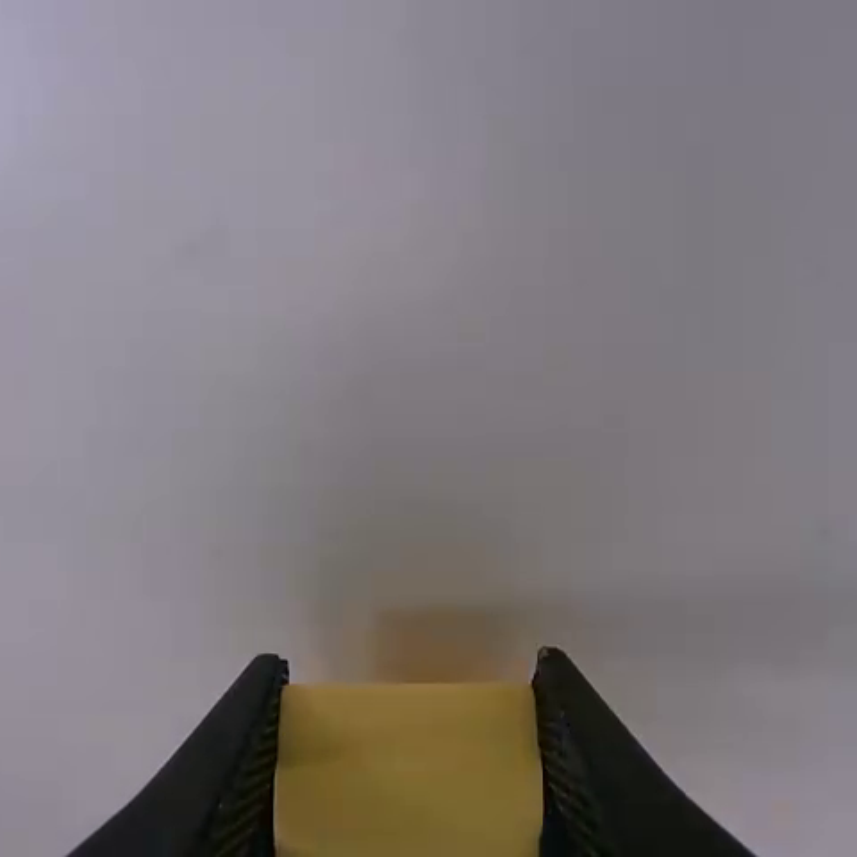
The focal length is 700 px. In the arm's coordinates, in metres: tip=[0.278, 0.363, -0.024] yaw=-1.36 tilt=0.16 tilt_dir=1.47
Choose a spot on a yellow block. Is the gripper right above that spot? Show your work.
Yellow block: at (407, 766)
Going straight down, the gripper lands at: (407, 693)
Gap right in the image ≈ 0.002 m
Gap up in the image ≈ 0.000 m
Image right, in the arm's axes = (cos(yaw), sin(yaw)) = (cos(-1.36), sin(-1.36)) = (0.209, -0.978)
Image up, in the arm's axes = (-sin(yaw), cos(yaw)) = (0.978, 0.209)
Move = gap right × image right + gap up × image up = 0.002 × (0.209, -0.978) + 0.000 × (0.978, 0.209) = (0.000, -0.002) m
Goal = tip + move = (0.278, 0.363) + (0.000, -0.002) = (0.278, 0.361) m
Distance to move = √(0.000² + (-0.002)²) = 0.002 m
Lined up (within 0.02 m)? 0.002 < 0.02, so yes
